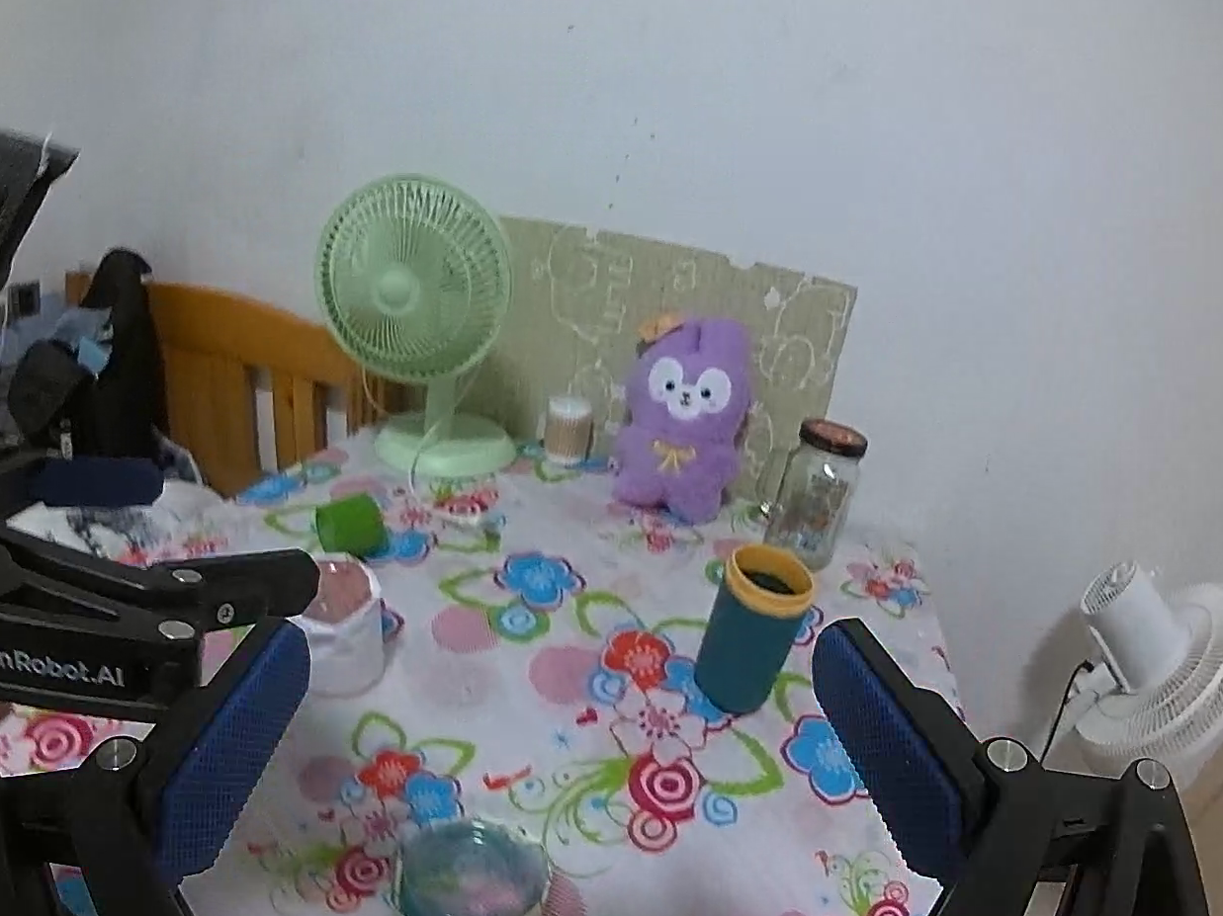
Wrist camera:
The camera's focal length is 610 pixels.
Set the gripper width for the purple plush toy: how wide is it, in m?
Something like 0.130 m.
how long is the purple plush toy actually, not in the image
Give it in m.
0.222 m end to end.
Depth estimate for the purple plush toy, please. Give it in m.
Its depth is about 0.658 m.
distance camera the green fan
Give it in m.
0.568 m, roughly.
